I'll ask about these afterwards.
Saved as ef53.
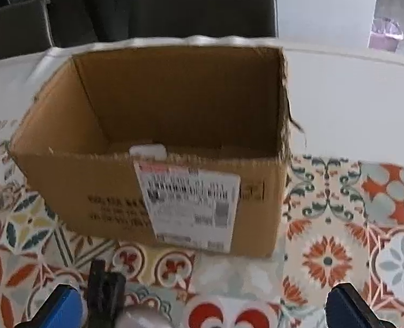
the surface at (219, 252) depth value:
0.330 metres
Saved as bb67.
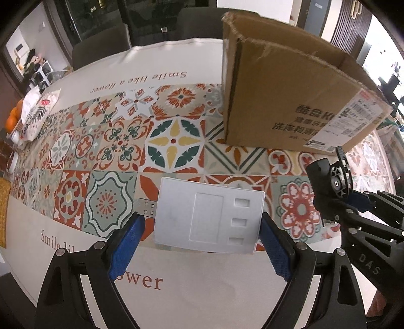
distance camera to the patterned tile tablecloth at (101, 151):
0.223 metres
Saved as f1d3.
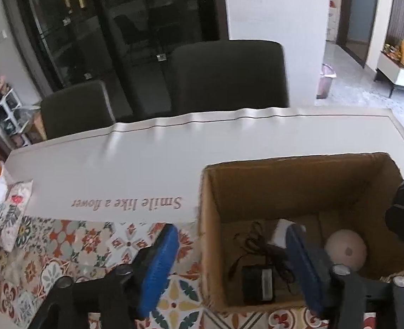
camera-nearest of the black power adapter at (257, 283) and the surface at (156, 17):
the black power adapter at (257, 283)
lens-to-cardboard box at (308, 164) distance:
0.213 metres
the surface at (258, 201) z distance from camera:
0.275 metres
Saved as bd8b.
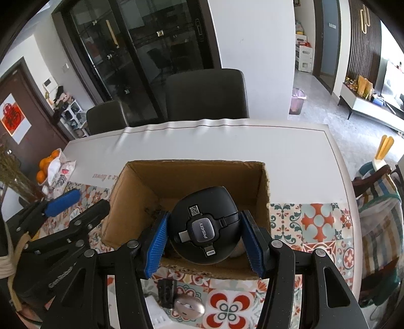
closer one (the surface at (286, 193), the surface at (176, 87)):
the surface at (286, 193)
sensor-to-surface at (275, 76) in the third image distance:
0.606 metres
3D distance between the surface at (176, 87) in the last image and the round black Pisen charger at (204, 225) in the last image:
0.685 metres
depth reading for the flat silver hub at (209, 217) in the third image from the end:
0.101 metres
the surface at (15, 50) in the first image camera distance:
0.765 metres
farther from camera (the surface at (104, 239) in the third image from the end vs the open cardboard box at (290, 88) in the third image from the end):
the surface at (104, 239) in the third image from the end
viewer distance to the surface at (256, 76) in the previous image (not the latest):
0.618 metres
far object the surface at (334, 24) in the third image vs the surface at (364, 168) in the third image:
the surface at (334, 24) in the third image
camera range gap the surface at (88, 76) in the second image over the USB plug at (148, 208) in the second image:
0.250 metres
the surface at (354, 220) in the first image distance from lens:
0.332 metres
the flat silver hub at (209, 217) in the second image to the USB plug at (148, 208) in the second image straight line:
0.043 metres
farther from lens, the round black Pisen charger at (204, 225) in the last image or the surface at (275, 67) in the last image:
the surface at (275, 67) in the last image
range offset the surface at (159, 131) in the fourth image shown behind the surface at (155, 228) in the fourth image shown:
0.449 metres
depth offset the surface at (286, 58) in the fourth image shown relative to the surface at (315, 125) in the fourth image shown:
0.405 metres
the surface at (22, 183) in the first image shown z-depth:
0.432 metres
